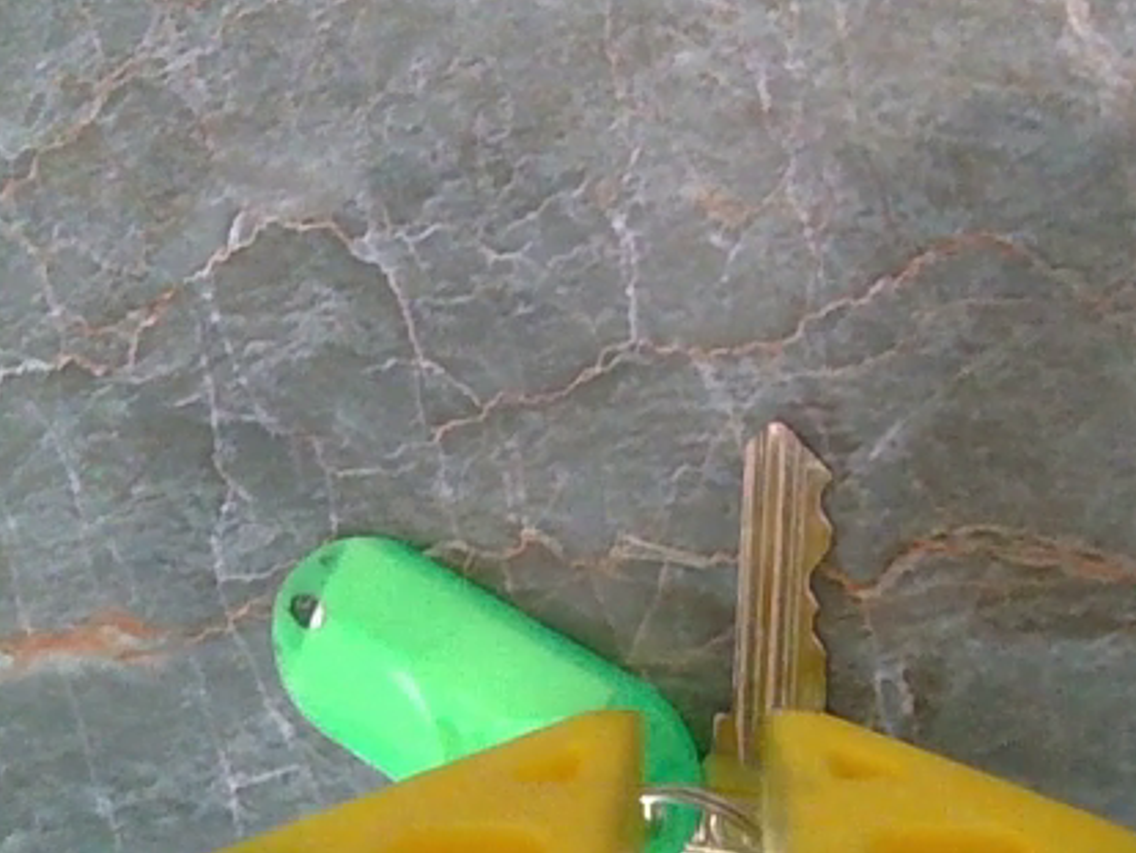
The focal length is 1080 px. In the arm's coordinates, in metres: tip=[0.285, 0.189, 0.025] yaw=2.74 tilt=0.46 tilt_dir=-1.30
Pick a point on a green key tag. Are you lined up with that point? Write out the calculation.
Green key tag: pixel (462, 670)
Where the gripper would land: (736, 717)
Gap right in the picture ~ -0.027 m
Gap up in the picture ~ 0.004 m
Picture right, in the arm's axes = (cos(yaw), sin(yaw)) = (cos(2.74), sin(2.74)) = (-0.920, 0.391)
Picture up, in the arm's axes = (-sin(yaw), cos(yaw)) = (-0.391, -0.920)
Move = gap right * picture right + gap up * picture up = -0.027 * (-0.920, 0.391) + 0.004 * (-0.391, -0.920) = (0.023, -0.014) m
New position = tip + move = (0.285, 0.189) + (0.023, -0.014) = (0.308, 0.175) m
Distance to move = sqrt(0.023**2 + (-0.014)**2) = 0.027 m
Lined up (within 0.02 m)? 0.027 >= 0.02, so no
